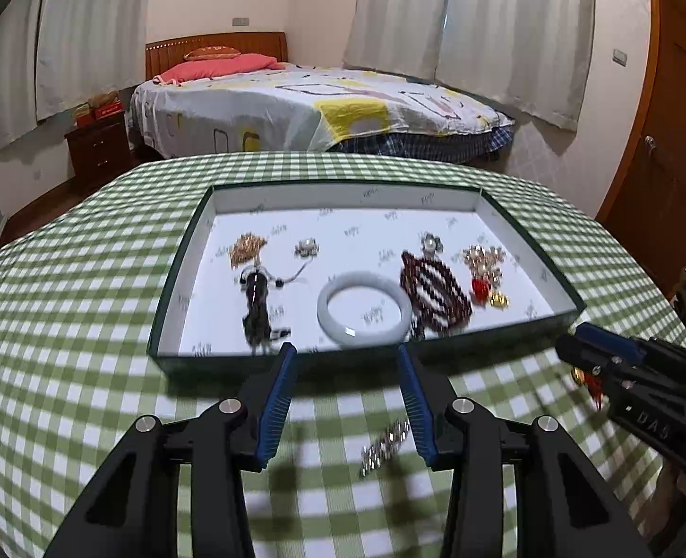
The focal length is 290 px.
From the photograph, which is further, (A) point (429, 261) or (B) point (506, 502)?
(A) point (429, 261)

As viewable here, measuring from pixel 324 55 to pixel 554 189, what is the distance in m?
2.082

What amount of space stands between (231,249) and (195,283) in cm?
5.0

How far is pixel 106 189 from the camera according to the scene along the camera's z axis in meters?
0.378

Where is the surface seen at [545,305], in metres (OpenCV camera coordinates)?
(0.198, 0.026, 0.234)

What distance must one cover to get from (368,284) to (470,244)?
5.52 inches

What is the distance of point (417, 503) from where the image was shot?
11.7 centimetres

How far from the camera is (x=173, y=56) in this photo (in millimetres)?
1461

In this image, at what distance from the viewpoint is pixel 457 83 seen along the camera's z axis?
1.384 m

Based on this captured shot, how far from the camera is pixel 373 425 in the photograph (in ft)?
0.503

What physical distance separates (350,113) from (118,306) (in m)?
0.559

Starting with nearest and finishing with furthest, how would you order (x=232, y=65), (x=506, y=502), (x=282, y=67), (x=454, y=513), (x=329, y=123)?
1. (x=454, y=513)
2. (x=506, y=502)
3. (x=329, y=123)
4. (x=232, y=65)
5. (x=282, y=67)

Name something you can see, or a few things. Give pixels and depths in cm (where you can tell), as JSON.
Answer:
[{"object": "silver bracelet", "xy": [386, 447]}, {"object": "bed", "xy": [310, 106], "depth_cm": 50.3}, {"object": "wooden door", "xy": [669, 130]}, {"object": "white bangle", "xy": [364, 307]}, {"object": "white-lined tray", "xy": [192, 239], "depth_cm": 22.4}, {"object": "nightstand", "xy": [98, 149]}]

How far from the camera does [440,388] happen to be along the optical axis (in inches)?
3.48

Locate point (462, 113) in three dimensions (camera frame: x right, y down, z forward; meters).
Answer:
(0.515, -0.721, 1.041)

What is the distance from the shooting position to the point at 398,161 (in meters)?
0.521

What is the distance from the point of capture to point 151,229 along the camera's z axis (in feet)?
0.899

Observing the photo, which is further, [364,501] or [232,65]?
[232,65]
